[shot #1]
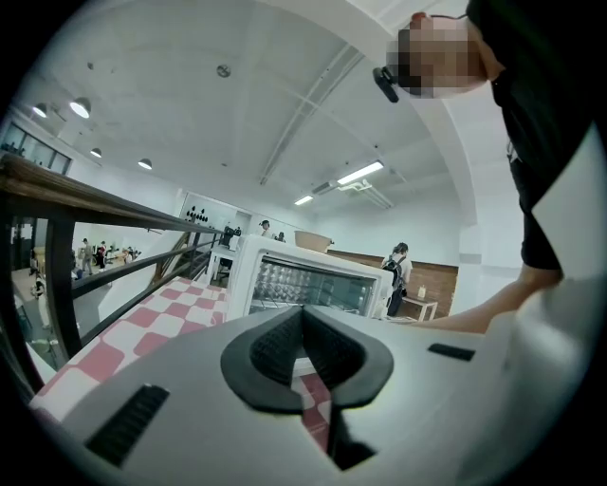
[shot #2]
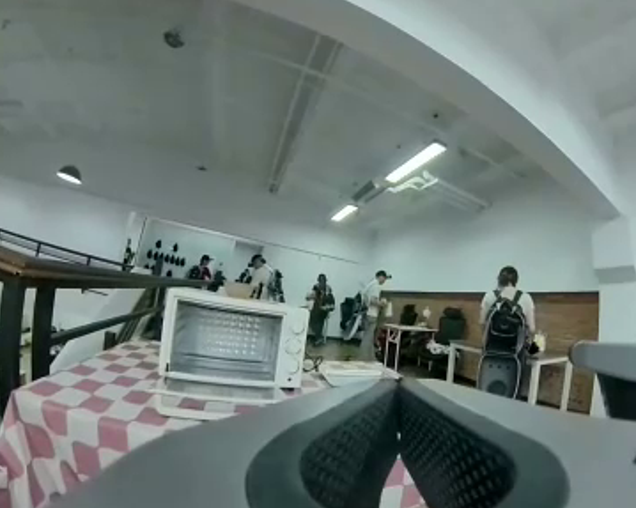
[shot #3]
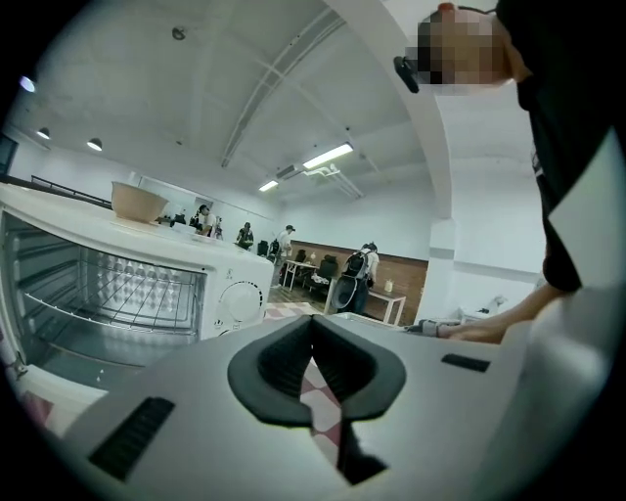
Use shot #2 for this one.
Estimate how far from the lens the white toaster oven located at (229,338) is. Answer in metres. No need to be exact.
1.0

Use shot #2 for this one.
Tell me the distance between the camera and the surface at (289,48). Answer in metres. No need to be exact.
2.6

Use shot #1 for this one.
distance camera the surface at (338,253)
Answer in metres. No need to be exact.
4.9

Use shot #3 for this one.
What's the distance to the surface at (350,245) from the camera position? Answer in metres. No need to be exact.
3.5

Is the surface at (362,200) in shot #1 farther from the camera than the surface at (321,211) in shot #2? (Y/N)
N.

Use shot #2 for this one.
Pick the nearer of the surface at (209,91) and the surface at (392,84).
surface at (392,84)

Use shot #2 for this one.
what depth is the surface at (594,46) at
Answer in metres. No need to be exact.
1.1

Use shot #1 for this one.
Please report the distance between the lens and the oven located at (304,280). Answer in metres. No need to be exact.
0.5

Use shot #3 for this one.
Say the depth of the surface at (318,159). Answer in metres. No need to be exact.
2.6

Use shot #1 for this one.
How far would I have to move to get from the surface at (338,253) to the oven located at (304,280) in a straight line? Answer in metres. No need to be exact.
4.5

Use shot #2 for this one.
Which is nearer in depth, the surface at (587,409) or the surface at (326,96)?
surface at (587,409)

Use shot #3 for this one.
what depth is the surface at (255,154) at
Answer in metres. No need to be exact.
3.7

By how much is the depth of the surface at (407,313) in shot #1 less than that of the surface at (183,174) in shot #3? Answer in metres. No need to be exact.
1.5

